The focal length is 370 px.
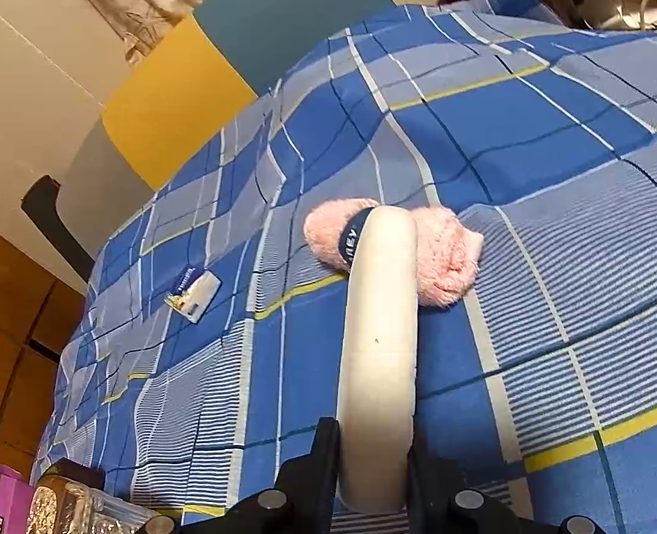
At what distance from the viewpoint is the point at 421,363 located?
0.590ft

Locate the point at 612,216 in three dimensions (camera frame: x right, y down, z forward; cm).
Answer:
(14.9, -3.4, 15.5)

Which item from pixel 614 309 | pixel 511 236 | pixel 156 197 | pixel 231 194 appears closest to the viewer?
pixel 614 309

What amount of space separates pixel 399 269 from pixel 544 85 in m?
0.276

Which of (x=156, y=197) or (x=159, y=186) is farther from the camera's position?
(x=159, y=186)

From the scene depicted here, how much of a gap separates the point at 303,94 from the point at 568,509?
505 millimetres

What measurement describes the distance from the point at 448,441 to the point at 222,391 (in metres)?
0.185

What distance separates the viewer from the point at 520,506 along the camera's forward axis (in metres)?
0.106

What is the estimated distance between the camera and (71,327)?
1.303 metres

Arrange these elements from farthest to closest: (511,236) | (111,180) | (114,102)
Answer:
1. (111,180)
2. (114,102)
3. (511,236)

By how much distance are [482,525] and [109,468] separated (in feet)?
1.409

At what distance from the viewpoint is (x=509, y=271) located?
0.178 metres

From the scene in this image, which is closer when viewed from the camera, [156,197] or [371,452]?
[371,452]

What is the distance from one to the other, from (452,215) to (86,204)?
113.4cm

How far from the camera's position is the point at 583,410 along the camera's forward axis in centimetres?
11.5

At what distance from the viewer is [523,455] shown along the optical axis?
120mm

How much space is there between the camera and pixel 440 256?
0.579 feet

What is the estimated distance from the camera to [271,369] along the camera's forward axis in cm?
24.9

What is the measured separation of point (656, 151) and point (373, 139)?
24.7 cm

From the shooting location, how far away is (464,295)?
0.621 ft

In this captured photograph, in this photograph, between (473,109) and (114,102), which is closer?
(473,109)

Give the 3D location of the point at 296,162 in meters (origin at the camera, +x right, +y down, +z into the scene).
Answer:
(-0.041, -0.134, 0.457)

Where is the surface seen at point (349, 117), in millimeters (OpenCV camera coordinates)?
(19, -162, 376)
